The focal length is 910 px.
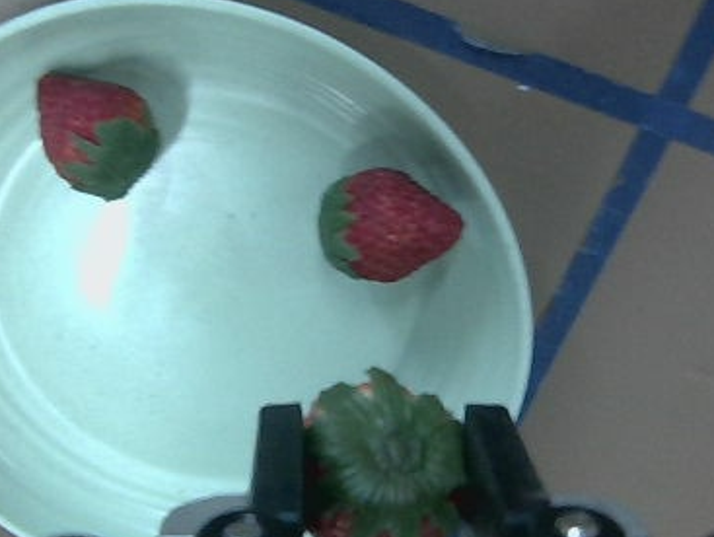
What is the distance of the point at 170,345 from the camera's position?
28.8cm

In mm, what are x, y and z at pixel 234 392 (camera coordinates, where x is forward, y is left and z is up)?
(295, 40, -40)

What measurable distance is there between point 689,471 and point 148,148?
20.6cm

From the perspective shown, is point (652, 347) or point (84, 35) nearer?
point (84, 35)

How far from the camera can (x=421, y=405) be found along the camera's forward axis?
0.153 meters

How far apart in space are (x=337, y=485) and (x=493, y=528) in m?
0.026

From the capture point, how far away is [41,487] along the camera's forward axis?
0.997ft

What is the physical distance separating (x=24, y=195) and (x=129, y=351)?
0.195 feet

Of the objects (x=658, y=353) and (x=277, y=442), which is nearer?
(x=277, y=442)

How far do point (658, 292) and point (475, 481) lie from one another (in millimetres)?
159

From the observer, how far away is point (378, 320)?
11.10 inches

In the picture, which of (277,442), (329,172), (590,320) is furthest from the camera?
(590,320)

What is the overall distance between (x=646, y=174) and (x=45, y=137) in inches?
6.63

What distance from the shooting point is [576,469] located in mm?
312

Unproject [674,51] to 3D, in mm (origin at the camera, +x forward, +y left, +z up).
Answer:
(250, -86, 59)

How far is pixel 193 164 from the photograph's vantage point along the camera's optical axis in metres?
0.262

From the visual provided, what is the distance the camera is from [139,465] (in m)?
0.307

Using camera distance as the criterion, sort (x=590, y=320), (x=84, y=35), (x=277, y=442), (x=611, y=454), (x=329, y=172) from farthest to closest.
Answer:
(x=611, y=454), (x=590, y=320), (x=329, y=172), (x=84, y=35), (x=277, y=442)

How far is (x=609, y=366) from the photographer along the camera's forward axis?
294 mm

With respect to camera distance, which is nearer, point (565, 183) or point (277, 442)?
point (277, 442)

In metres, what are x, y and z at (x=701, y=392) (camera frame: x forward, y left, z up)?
(0.297, -0.110, -0.039)

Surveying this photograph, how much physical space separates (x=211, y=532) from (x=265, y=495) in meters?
0.015

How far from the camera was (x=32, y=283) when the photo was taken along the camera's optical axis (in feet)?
0.914
